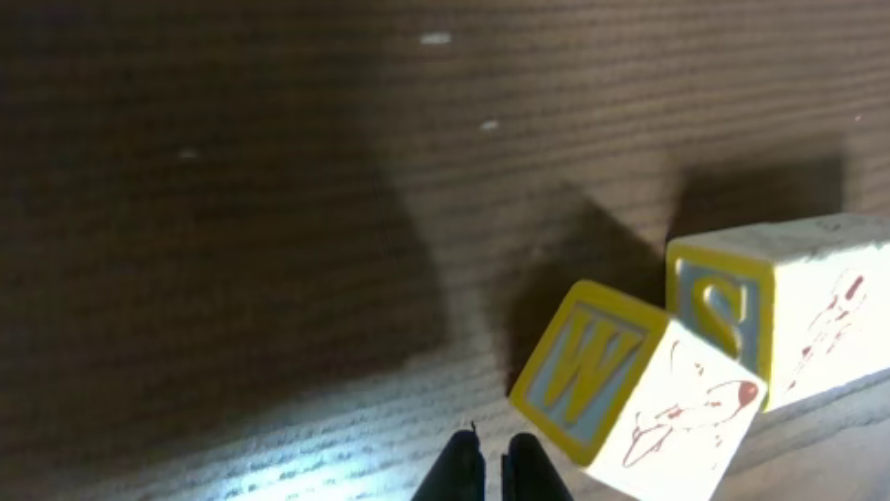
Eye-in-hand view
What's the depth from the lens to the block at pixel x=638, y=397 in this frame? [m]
Somewhere near 0.097 metres.
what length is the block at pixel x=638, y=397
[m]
Somewhere around 0.040 metres.
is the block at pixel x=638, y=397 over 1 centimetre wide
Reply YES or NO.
YES.
